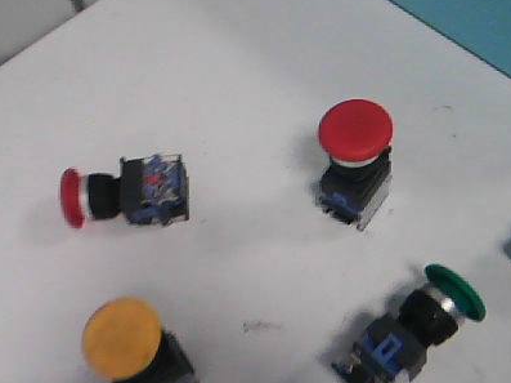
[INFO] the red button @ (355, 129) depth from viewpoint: 32.3 cm
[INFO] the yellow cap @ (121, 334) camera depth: 28.9 cm
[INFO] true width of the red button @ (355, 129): 3.7 cm
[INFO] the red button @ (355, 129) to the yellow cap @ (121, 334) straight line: 15.5 cm
